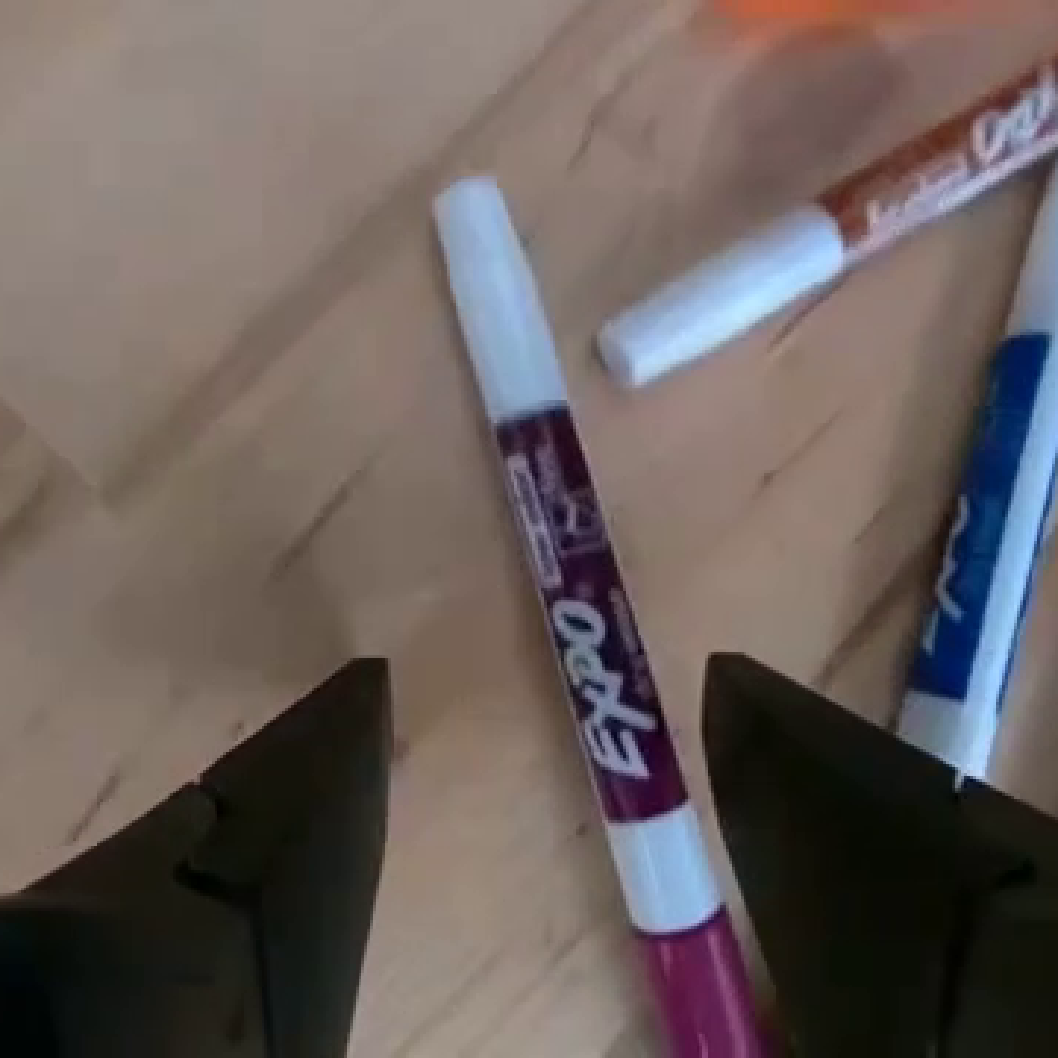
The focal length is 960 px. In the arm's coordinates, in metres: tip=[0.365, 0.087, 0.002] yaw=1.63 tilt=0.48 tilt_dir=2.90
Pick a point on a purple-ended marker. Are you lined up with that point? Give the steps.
Purple-ended marker: pixel (562, 603)
Spot straight below the gripper: (545, 689)
Error right in the picture ≈ 0.002 m
Error up in the picture ≈ 0.011 m
Picture right, in the arm's axes = (cos(yaw), sin(yaw)) = (cos(1.63), sin(1.63)) = (-0.059, 0.998)
Picture up, in the arm's axes = (-sin(yaw), cos(yaw)) = (-0.998, -0.059)
Move = error right × picture right + error up × picture up = 0.002 × (-0.059, 0.998) + 0.011 × (-0.998, -0.059) = (-0.011, 0.001) m
Goal = tip + move = (0.365, 0.087) + (-0.011, 0.001) = (0.354, 0.088) m
Length of the move = √((-0.011)² + 0.001²) = 0.011 m
Lined up (within 0.02 m)? 0.011 < 0.02, so yes
